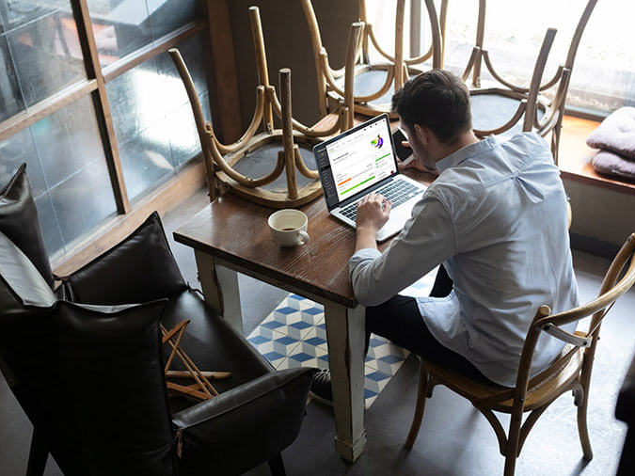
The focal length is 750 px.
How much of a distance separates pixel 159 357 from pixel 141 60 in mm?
2101

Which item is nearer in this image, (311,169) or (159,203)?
(311,169)

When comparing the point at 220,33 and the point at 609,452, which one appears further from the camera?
the point at 220,33

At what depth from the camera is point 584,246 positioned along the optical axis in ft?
11.0

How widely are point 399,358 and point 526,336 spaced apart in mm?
964

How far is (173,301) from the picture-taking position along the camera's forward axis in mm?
2432

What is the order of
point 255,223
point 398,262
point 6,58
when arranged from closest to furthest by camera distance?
point 398,262 → point 255,223 → point 6,58

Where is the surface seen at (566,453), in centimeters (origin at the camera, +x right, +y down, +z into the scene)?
(80, 69, 241)

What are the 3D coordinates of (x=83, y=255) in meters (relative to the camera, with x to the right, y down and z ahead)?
(-1.04, 0.08, 3.29)

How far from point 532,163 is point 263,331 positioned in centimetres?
141

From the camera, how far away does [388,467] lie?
7.83 feet

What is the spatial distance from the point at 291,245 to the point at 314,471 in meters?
0.76

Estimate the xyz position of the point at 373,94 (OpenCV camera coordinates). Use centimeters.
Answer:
(21, -54, 283)

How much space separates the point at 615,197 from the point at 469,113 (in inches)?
58.1

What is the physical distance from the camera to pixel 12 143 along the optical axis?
2867mm

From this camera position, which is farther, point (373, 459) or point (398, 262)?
point (373, 459)

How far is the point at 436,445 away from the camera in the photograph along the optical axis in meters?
2.46

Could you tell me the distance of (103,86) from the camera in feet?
10.5

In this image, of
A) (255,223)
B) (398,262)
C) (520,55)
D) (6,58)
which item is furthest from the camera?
(520,55)

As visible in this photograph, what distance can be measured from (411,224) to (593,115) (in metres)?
2.12

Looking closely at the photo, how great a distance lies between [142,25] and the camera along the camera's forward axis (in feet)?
11.0

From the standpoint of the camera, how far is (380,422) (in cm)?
255

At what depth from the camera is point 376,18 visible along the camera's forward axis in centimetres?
358
